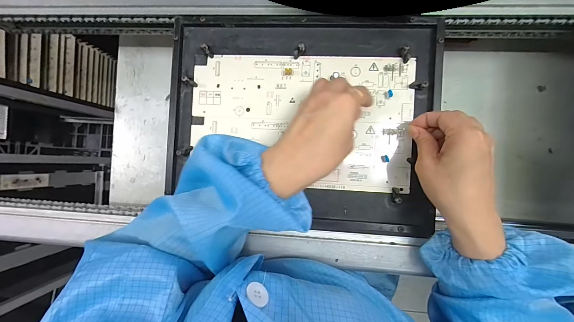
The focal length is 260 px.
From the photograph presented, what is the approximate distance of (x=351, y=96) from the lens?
0.793 feet

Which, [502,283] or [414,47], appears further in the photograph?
[414,47]

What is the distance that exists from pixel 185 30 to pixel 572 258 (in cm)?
48.1

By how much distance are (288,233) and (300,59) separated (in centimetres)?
23.0

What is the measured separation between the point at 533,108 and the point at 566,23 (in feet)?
0.445

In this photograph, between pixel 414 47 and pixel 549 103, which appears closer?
pixel 414 47

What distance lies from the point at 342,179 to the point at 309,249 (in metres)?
0.100

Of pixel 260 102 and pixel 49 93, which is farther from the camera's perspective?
pixel 49 93

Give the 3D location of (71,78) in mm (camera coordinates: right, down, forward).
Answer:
(-619, -236, 746)

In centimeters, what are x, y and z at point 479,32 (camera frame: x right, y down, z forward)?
(25.8, -17.2, 34.8)

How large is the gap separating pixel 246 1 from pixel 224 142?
0.204 metres

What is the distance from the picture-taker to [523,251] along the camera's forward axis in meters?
0.247

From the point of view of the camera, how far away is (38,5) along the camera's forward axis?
1.231 ft

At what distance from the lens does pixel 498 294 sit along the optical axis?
0.747 ft

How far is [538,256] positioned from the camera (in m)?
0.238

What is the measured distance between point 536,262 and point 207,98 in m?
0.396

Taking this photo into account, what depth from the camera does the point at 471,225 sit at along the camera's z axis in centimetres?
23.9

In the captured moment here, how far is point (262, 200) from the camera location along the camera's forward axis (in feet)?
0.735

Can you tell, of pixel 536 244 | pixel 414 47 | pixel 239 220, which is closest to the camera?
pixel 239 220

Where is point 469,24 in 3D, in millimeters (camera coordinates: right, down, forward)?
(230, -172, 328)

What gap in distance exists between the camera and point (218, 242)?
0.230m

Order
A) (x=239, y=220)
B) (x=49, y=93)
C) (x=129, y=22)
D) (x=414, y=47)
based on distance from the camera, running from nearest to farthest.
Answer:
(x=239, y=220), (x=414, y=47), (x=129, y=22), (x=49, y=93)

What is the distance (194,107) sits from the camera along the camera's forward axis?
35.7 cm
